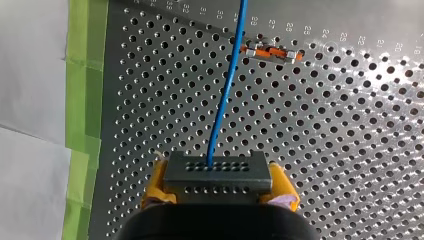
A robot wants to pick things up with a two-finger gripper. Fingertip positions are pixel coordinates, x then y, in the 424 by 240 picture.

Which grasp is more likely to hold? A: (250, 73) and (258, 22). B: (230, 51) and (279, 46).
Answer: A

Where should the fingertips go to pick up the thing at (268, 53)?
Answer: [[267, 73], [276, 30]]

